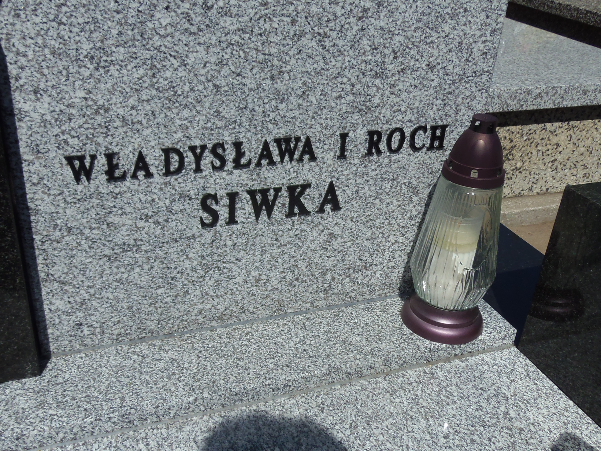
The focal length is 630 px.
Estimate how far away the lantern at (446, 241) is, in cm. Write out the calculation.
Endpoints: (491, 114), (433, 341)
Physical size ≈ 32.2 cm
Size in the image = √((491 − 433)² + (341 − 114)²) = 234 px
Depth = focal length × physical size / size in the image = 630 × 32.2 / 234 = 86.7 cm
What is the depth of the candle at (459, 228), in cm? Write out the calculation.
Endpoints: (480, 113), (438, 343)
Physical size ≈ 32.1 cm
Size in the image = √((480 − 438)² + (343 − 113)²) = 234 px
Depth = focal length × physical size / size in the image = 630 × 32.1 / 234 = 86.4 cm
